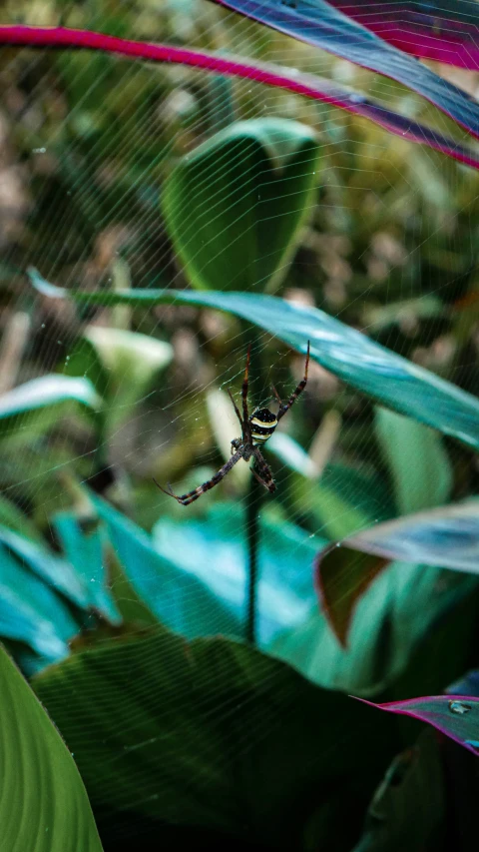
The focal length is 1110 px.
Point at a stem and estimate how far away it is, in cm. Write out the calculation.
Location: (252, 555)
Opposite edges: (250, 643), (252, 475)
Size in pixels = √((252 − 250)² + (643 − 475)²) = 168 px
Real size ≈ 7.2 cm
Depth = focal length × real size ÷ size in pixels = 1110 × 7.2 ÷ 168 = 47.6 cm
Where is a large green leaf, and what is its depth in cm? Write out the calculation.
Location: (211, 733)
Opposite edges: (40, 697), (375, 772)
Size in pixels = √((375 − 40)² + (772 − 697)²) = 343 px
Real size ≈ 13.7 cm
Depth = focal length × real size ÷ size in pixels = 1110 × 13.7 ÷ 343 = 44.3 cm
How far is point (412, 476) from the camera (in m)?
0.565
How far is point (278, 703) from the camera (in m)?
0.446
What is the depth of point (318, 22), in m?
0.366
